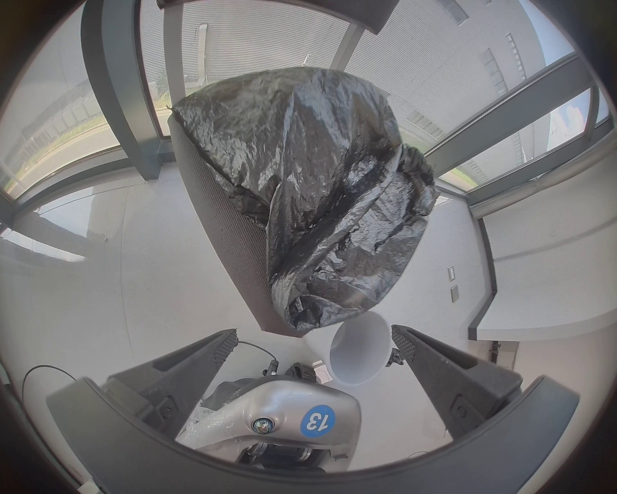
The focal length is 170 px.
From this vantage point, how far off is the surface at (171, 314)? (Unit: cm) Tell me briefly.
I'd estimate 43 cm.
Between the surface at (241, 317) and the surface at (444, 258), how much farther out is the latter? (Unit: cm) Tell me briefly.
Close to 56 cm.
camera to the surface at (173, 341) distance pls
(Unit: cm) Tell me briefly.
Maybe 40 cm.
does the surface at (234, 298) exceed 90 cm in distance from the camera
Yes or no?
no
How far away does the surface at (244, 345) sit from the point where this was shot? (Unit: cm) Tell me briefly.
About 49 cm.
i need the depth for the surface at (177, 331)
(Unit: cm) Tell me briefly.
Roughly 42 cm from the viewpoint.
